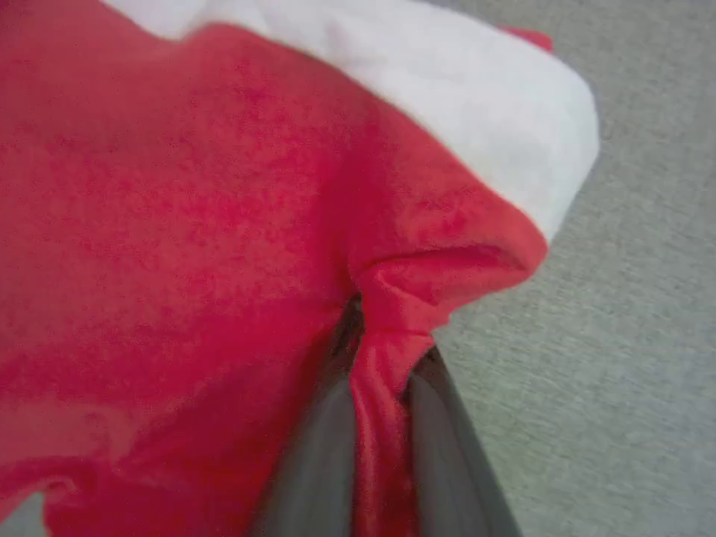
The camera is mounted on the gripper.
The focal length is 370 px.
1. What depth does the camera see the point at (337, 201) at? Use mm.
100 mm
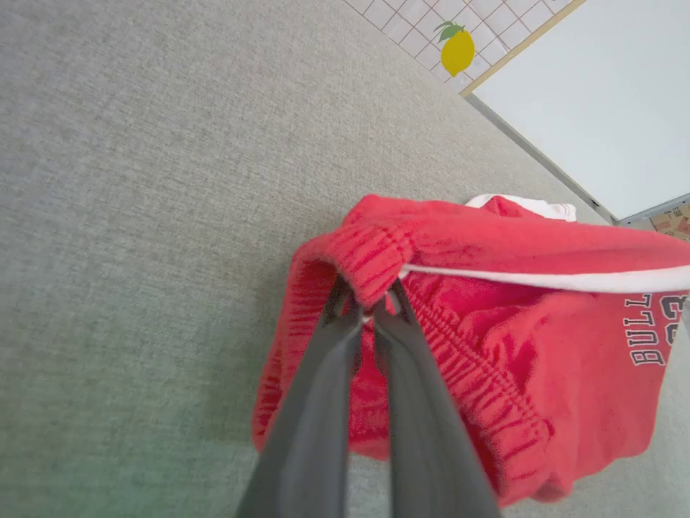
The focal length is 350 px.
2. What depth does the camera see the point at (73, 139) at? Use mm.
108 mm
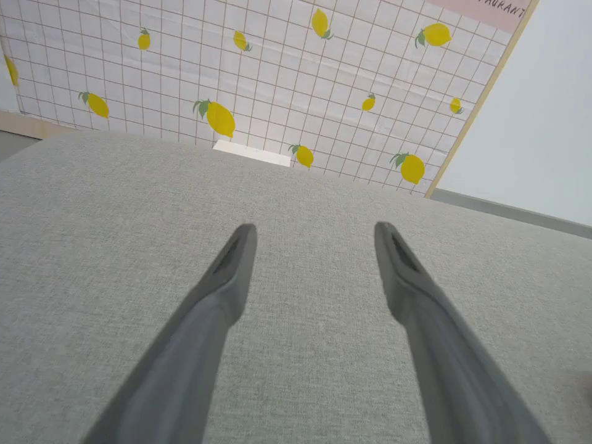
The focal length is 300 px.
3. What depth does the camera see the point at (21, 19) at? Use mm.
665 mm
